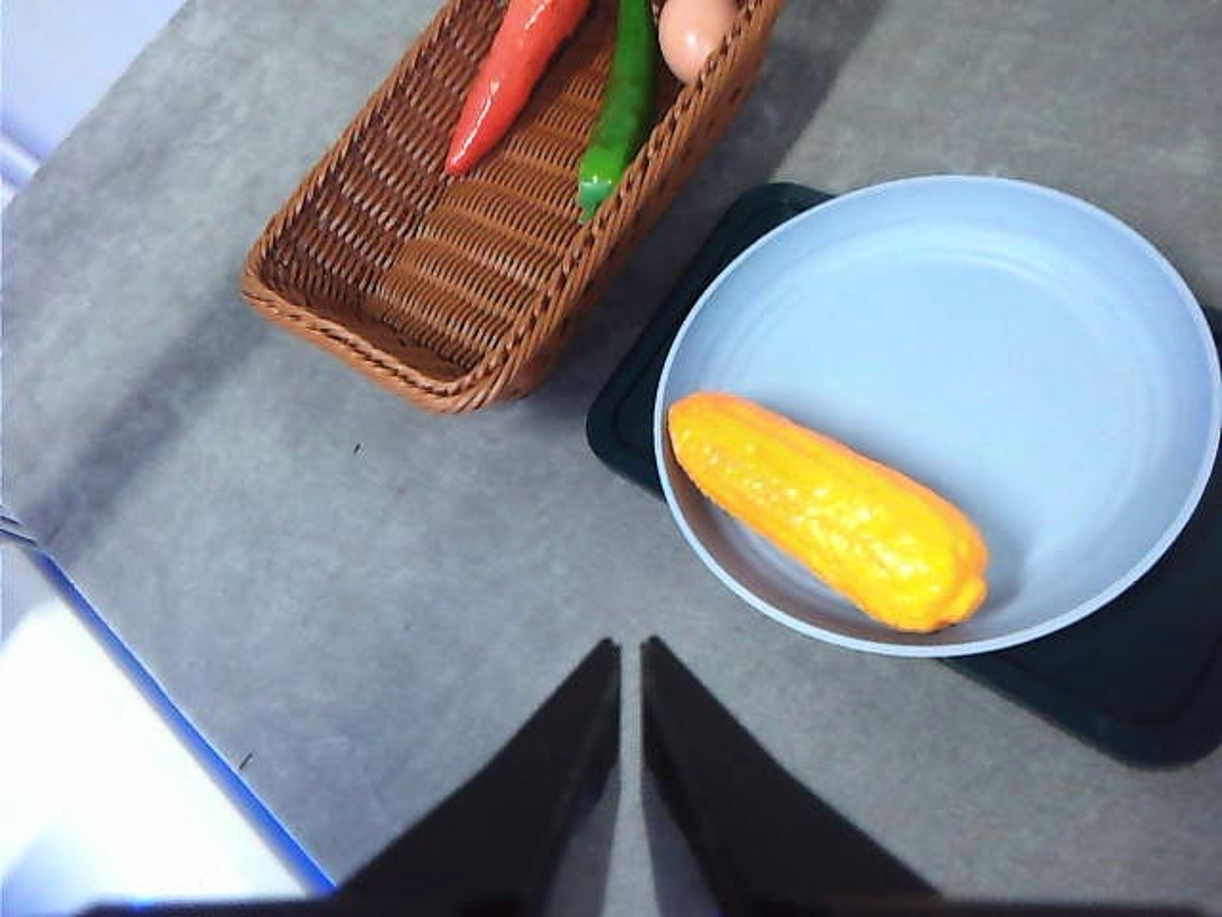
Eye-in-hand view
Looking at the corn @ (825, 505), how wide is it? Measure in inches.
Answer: 1.8 in
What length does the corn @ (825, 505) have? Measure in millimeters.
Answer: 133 mm
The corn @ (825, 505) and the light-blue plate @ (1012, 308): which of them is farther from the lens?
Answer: the light-blue plate
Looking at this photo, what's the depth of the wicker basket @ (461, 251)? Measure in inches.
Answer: 18.4 in
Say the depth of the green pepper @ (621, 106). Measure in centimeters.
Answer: 42.8 cm
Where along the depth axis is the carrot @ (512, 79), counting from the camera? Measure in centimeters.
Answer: 47.4 cm
